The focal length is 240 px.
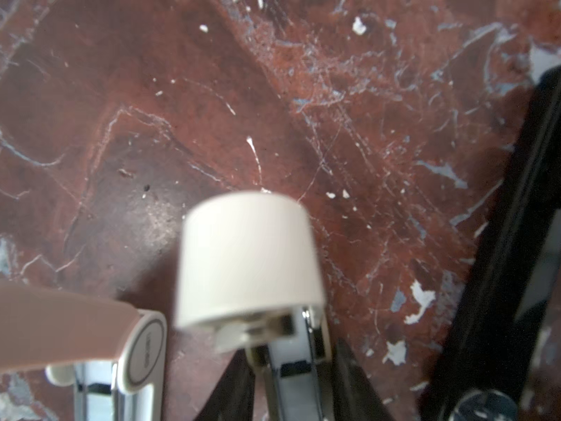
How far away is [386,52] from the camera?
0.315 feet

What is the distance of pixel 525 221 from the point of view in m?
0.084

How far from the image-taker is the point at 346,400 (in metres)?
0.066

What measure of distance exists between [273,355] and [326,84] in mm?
99

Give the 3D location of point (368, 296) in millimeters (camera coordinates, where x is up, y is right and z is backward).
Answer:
(-34, 37, -98)

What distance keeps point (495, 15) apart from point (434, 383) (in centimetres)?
14.2

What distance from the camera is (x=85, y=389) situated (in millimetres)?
90

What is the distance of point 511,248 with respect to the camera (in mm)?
85

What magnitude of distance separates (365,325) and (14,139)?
172mm

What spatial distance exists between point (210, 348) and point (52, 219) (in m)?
0.089

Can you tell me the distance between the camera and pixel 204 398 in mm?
105

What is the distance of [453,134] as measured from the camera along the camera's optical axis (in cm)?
9.4

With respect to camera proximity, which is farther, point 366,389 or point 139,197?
point 139,197

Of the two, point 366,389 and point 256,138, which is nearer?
point 366,389

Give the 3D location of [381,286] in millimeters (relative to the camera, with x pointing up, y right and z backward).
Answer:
(-30, 43, -98)

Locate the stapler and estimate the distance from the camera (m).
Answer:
(546, 218), 0.082 m

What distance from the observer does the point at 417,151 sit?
95 mm

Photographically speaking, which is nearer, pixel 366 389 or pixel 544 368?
pixel 366 389
